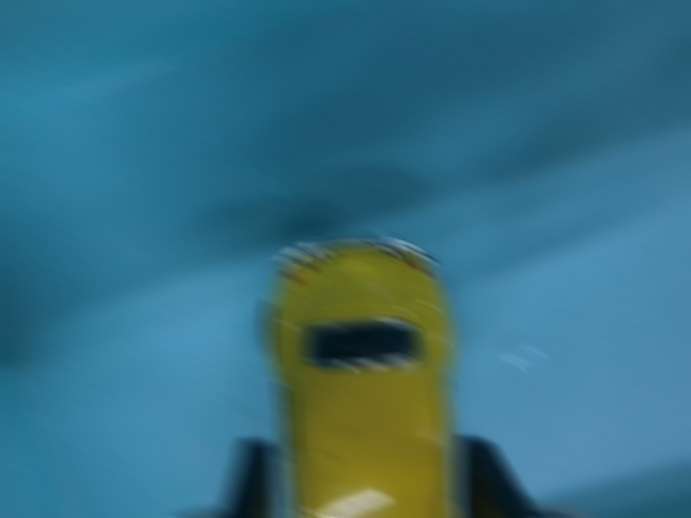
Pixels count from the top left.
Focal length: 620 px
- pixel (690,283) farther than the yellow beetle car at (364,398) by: 45 millimetres
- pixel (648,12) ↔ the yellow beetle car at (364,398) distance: 130 millimetres
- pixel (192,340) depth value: 188 millimetres
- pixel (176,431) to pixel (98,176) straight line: 82 millimetres
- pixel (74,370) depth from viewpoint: 191 millimetres
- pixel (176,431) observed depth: 193 millimetres
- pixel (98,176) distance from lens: 181 millimetres
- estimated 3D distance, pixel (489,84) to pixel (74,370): 151 millimetres
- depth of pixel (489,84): 174 millimetres
